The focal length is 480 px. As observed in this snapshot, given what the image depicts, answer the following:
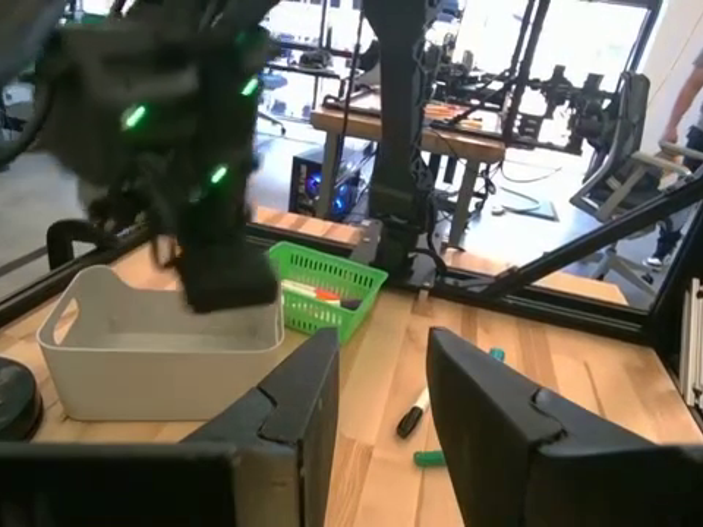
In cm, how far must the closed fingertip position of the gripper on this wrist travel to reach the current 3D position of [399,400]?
39.0

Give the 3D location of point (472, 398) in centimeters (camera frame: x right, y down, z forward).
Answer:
(2.0, 2.3, 7.9)

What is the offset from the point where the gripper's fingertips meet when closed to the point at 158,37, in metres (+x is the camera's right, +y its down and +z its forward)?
(-0.112, -0.142, 0.142)

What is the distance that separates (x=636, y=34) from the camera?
3.50 metres

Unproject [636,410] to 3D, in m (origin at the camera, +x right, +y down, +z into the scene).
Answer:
(0.310, 0.160, 0.516)

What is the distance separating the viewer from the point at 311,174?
2.70 metres

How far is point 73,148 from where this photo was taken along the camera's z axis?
0.796ft

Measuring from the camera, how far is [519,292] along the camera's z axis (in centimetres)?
68.9

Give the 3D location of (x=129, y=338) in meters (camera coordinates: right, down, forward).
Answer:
(-0.238, 0.081, 0.501)

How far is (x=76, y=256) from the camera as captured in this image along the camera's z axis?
0.62m

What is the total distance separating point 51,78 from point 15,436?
0.930 feet

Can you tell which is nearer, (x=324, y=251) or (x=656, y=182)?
(x=324, y=251)

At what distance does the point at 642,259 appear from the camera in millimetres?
3162

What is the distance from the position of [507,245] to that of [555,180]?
1.09 meters

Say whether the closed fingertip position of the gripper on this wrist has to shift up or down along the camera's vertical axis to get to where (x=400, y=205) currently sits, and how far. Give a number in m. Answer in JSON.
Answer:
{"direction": "up", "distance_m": 0.094}

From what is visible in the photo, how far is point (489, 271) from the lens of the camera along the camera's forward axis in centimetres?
73.6

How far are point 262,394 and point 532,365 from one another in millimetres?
553

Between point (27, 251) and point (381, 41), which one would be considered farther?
point (27, 251)

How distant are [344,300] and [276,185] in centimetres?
304.6

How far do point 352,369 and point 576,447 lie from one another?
1.524 ft

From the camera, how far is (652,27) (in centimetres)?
346.3

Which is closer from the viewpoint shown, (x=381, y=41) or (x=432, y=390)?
(x=432, y=390)

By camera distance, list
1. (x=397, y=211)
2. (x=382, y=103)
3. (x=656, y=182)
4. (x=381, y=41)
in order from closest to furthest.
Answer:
(x=381, y=41) < (x=382, y=103) < (x=397, y=211) < (x=656, y=182)

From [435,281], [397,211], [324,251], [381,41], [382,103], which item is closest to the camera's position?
[381,41]

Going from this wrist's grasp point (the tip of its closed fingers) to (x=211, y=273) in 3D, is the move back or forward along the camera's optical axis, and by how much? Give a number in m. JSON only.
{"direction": "forward", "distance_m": 0.199}

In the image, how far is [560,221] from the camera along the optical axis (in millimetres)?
3519

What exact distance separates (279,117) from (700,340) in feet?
14.61
